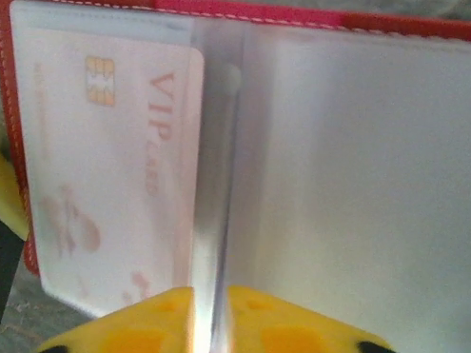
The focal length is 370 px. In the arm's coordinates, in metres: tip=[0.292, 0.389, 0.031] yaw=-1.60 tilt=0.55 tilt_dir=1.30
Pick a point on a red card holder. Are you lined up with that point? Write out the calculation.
Red card holder: pixel (72, 2)
Spot straight below the gripper: (223, 287)
Gap right in the image ≈ -0.049 m
Gap up in the image ≈ 0.072 m
Image right, in the arm's axes = (cos(yaw), sin(yaw)) = (cos(-1.60), sin(-1.60)) = (-0.029, -1.000)
Image up, in the arm's axes = (-sin(yaw), cos(yaw)) = (1.000, -0.029)
Move = gap right × image right + gap up × image up = -0.049 × (-0.029, -1.000) + 0.072 × (1.000, -0.029) = (0.073, 0.047) m
Target = tip + move = (0.292, 0.389) + (0.073, 0.047) = (0.365, 0.436) m
Distance to move = √(0.073² + 0.047²) = 0.087 m
Lined up (within 0.02 m)? 0.087 ≥ 0.02, so no
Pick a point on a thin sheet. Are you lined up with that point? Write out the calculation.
Thin sheet: pixel (214, 224)
Spot straight below the gripper: (223, 287)
Gap right in the image ≈ -0.004 m
Gap up in the image ≈ 0.018 m
Image right, in the arm's axes = (cos(yaw), sin(yaw)) = (cos(-1.60), sin(-1.60)) = (-0.029, -1.000)
Image up, in the arm's axes = (-sin(yaw), cos(yaw)) = (1.000, -0.029)
Move = gap right × image right + gap up × image up = -0.004 × (-0.029, -1.000) + 0.018 × (1.000, -0.029) = (0.018, 0.003) m
Target = tip + move = (0.292, 0.389) + (0.018, 0.003) = (0.310, 0.392) m
Distance to move = √(0.018² + 0.003²) = 0.018 m
Lined up (within 0.02 m)? 0.018 < 0.02, so yes
